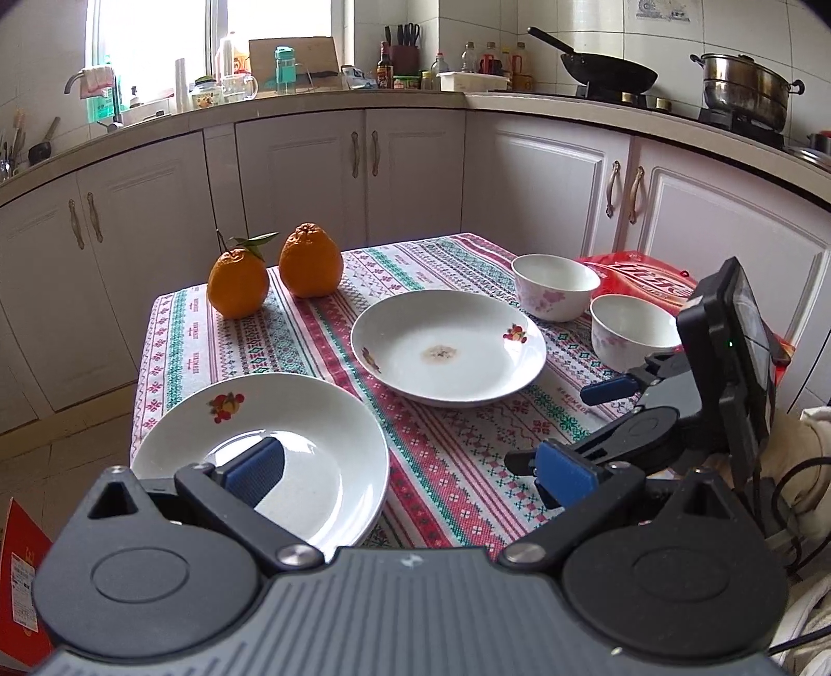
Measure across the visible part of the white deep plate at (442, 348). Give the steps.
Actual size ≈ 17.8 cm
Opposite edges: (350, 341), (545, 355)
Size in the image = √((545 - 350)² + (355 - 341)²) = 196 px
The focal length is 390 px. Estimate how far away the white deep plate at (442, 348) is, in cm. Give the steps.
Depth = focal length · actual size / size in the image = 390 · 17.8 / 196 = 35.4 cm
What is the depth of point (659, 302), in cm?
52.4
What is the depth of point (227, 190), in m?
0.907
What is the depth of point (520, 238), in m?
1.149
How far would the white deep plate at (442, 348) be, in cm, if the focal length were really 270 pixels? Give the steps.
Depth = focal length · actual size / size in the image = 270 · 17.8 / 196 = 24.5 cm
